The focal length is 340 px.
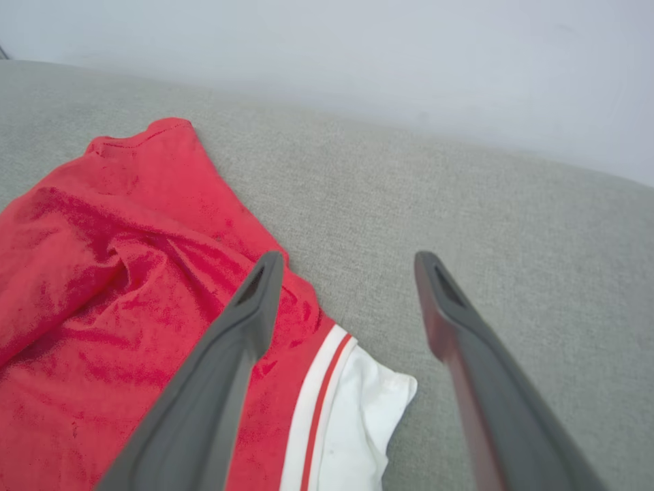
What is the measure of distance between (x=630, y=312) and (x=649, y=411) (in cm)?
7.0

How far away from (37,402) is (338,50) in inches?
21.10

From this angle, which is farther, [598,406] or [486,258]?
[486,258]

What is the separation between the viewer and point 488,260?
254 millimetres

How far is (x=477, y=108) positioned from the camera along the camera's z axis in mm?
491

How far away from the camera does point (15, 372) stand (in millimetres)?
202

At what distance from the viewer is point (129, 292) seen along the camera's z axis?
0.23 m

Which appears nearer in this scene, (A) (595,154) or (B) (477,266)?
(B) (477,266)

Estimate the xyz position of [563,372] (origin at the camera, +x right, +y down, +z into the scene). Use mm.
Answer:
(153, 82, 205)

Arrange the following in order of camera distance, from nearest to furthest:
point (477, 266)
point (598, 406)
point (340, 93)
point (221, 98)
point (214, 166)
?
point (598, 406)
point (477, 266)
point (214, 166)
point (221, 98)
point (340, 93)

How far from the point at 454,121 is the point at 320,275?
16.13 inches

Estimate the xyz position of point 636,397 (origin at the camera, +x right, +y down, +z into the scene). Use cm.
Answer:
(19.6, 9.7, 19.4)

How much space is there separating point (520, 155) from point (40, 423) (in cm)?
45.1

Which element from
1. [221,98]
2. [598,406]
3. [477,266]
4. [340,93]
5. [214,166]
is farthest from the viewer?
[340,93]

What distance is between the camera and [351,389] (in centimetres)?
18.0

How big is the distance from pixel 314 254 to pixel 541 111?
0.42 m

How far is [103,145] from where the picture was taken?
1.013 ft

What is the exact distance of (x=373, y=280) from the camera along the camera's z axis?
0.798 ft

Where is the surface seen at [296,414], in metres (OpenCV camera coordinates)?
(-0.016, 0.088, 0.175)

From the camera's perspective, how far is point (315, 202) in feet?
0.95

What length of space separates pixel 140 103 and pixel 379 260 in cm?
35.7

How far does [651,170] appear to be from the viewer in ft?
1.48

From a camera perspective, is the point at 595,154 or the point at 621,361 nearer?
the point at 621,361
